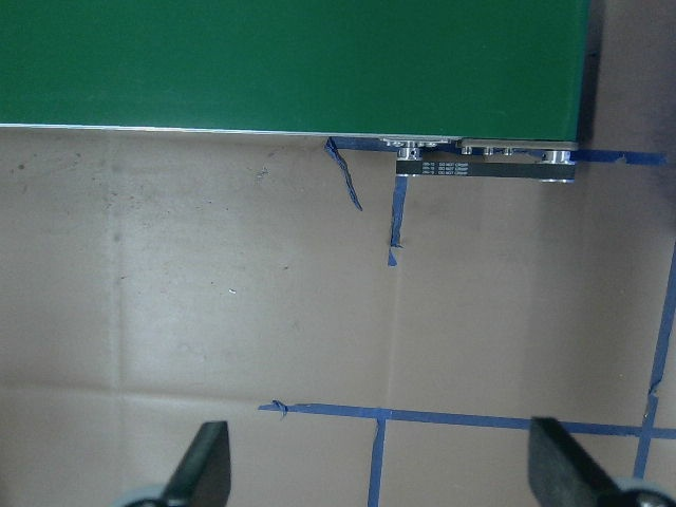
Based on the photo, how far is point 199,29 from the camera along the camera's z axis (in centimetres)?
33.6

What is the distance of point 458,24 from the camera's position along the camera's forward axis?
32.8cm

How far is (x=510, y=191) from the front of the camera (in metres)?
0.41

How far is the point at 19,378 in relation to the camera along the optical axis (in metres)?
0.46

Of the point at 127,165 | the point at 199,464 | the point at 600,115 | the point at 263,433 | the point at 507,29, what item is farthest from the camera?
the point at 263,433

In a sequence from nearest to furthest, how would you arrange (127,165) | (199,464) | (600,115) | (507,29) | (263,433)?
1. (199,464)
2. (507,29)
3. (600,115)
4. (127,165)
5. (263,433)

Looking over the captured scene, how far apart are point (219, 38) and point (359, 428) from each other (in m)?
0.35

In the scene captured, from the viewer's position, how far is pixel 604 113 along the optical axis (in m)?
0.40

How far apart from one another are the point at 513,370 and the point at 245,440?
0.837ft

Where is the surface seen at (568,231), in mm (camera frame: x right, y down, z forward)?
(193, -18, 415)

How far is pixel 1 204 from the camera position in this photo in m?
0.43

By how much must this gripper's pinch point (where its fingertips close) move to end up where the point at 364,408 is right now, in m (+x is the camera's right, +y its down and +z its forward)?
(0.011, 0.084, 0.290)

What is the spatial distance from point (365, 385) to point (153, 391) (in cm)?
19.8

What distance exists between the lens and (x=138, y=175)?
0.42 m

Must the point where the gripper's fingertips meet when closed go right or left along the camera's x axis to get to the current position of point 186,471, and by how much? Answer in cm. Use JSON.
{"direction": "left", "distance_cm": 4.8}

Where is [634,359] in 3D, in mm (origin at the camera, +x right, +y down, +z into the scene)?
(258, 93, 430)

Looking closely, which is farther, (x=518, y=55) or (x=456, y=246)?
(x=456, y=246)

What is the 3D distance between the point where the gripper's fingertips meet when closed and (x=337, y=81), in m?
0.25

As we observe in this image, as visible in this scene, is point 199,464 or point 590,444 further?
point 590,444

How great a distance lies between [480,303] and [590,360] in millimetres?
111

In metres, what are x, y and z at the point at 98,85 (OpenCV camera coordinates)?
(-0.169, -0.118, 0.344)

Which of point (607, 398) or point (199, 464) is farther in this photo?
point (607, 398)

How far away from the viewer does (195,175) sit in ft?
1.39

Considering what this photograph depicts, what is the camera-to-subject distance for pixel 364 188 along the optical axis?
417mm

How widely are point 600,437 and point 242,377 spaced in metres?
0.33

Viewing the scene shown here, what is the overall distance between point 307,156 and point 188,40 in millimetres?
127

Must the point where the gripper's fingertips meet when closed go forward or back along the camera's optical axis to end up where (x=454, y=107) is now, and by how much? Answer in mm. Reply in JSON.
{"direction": "forward", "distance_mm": 175}
